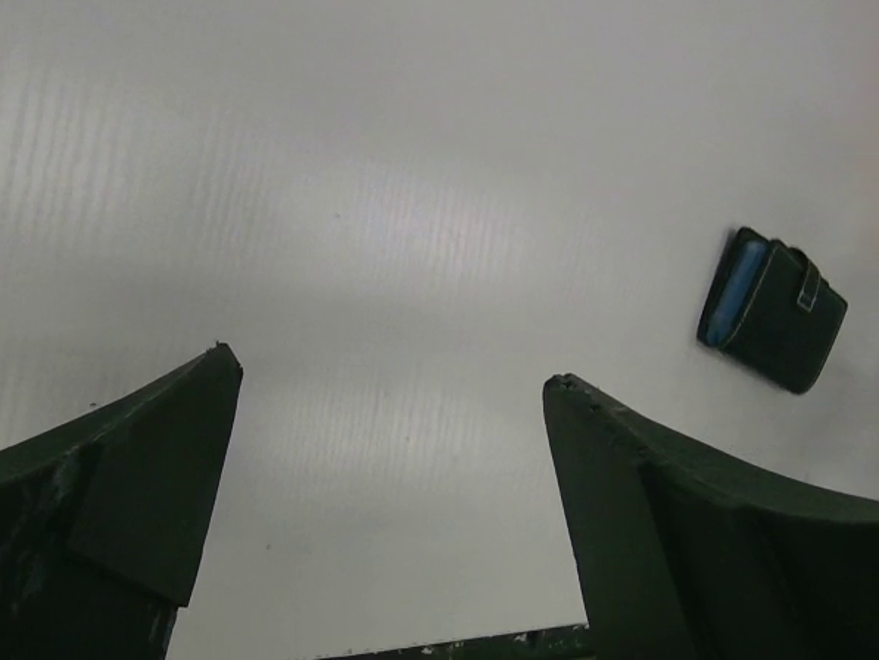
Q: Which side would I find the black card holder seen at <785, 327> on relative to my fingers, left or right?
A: right
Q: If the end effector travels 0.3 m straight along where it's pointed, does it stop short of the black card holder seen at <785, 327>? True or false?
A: false
